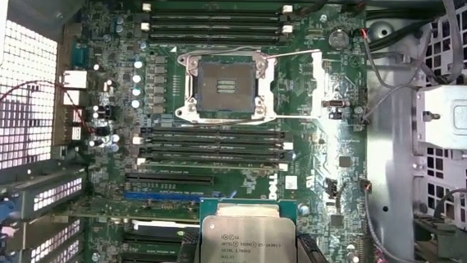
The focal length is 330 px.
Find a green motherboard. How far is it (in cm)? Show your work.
Location: (222, 99)
Endpoints: (80, 139), (365, 136)
Span in the image = sqrt((365 - 80)^2 + (139 - 136)^2) = 285 px
True span ≈ 28.7 cm
Depth = focal length * true span / span in the image = 330 * 28.7 / 285 = 33.2 cm
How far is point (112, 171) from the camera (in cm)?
33.3
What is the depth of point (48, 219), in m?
0.258
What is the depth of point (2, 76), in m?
0.232
